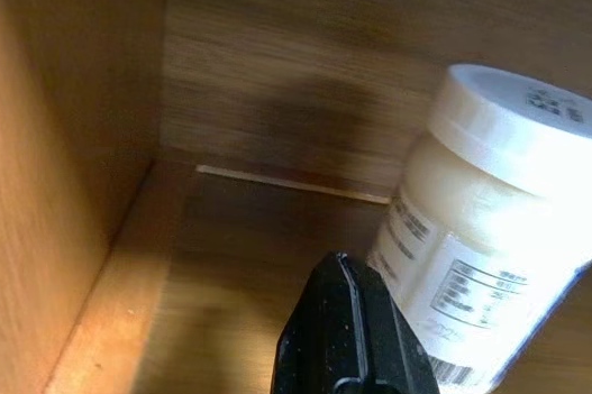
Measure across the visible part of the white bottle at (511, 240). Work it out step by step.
Real size: about 5.9 cm
Opposite edges: (406, 164), (570, 283)
Size in the image = sqrt((570 - 406)^2 + (283 - 164)^2) = 203 px
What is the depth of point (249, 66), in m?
0.23
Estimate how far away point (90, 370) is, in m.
0.14
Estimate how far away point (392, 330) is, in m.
0.08
